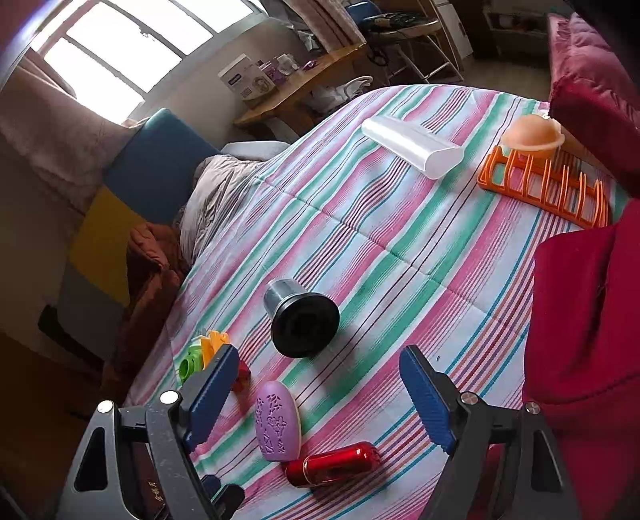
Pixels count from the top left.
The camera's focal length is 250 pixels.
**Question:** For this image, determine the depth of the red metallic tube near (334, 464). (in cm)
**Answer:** 13.2

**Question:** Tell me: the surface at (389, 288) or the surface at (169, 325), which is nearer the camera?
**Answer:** surface at (389, 288)

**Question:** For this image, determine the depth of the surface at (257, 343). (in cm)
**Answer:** 26.0

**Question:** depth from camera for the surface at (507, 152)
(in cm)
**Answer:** 16.3

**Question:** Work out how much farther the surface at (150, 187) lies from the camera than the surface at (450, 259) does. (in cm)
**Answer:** 53.4

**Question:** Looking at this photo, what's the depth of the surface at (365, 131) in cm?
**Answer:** 28.3

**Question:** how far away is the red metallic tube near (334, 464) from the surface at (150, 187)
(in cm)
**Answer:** 97.8

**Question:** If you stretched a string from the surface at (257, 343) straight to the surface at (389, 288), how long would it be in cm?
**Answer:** 15.3

